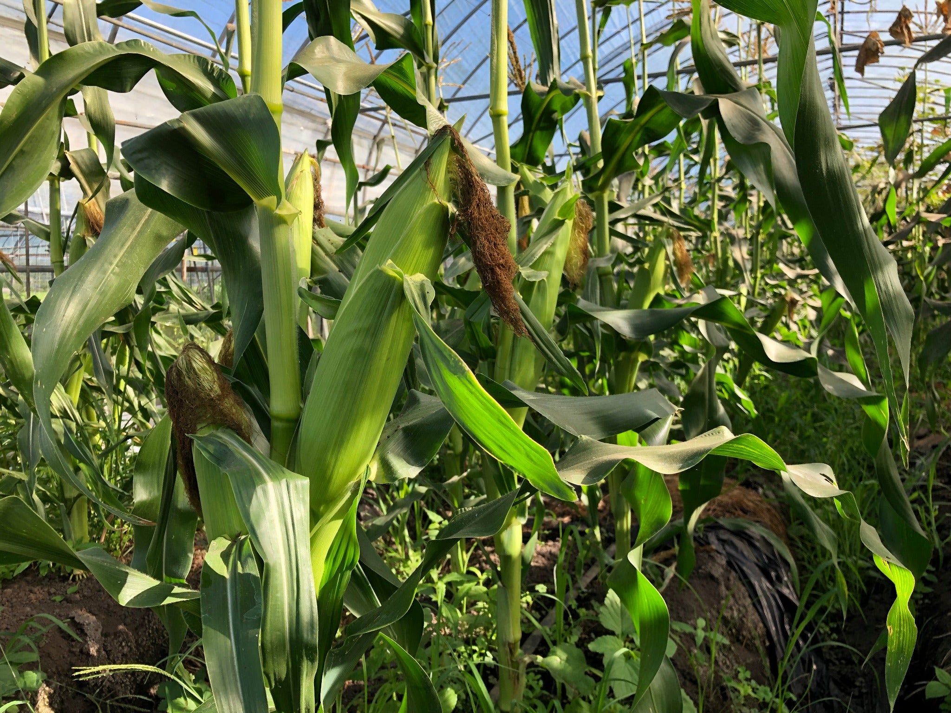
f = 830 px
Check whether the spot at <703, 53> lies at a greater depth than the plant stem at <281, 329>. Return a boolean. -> True
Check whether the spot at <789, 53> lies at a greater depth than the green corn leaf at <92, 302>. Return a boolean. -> False
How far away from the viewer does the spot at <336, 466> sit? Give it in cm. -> 53.3cm
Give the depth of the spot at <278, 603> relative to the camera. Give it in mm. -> 466mm
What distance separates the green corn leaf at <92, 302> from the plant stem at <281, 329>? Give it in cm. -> 11.9cm
